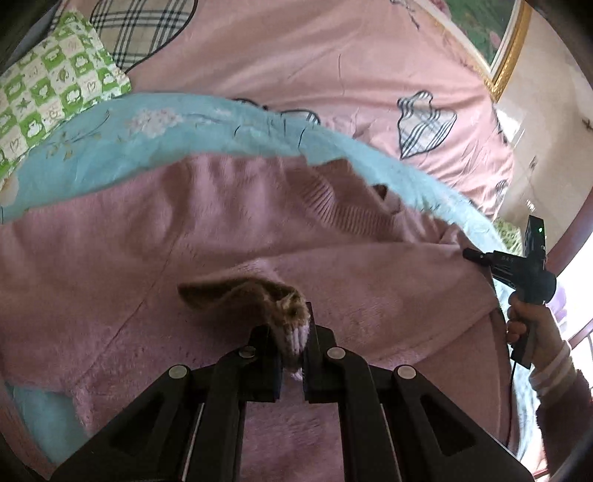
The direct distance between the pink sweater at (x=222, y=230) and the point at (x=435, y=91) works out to 56.2 centimetres.
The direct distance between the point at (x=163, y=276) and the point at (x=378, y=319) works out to 18.3 centimetres.
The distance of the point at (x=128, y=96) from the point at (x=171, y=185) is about 23.9 centimetres.
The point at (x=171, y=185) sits 18.6 centimetres from the camera.
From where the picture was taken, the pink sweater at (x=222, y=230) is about 18.2 centimetres away.
